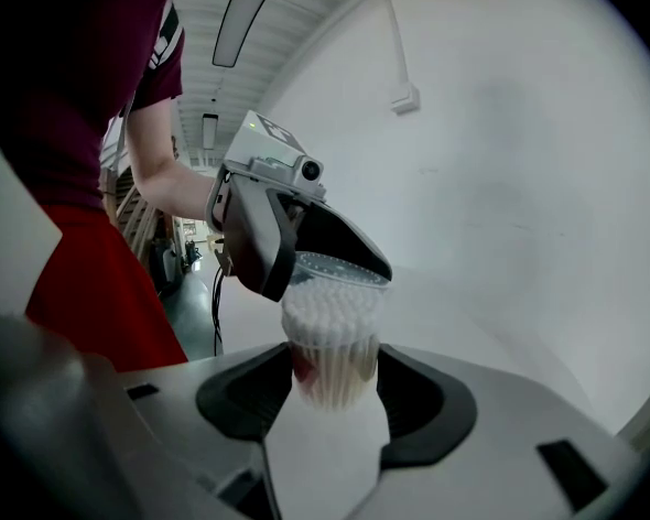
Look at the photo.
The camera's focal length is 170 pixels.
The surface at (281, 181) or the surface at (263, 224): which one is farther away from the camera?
surface at (281, 181)
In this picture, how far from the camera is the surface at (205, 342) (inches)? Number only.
51.4
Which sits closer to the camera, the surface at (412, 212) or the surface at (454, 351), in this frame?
surface at (454, 351)
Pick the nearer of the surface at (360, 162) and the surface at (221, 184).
surface at (221, 184)
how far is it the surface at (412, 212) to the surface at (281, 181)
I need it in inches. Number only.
18.7
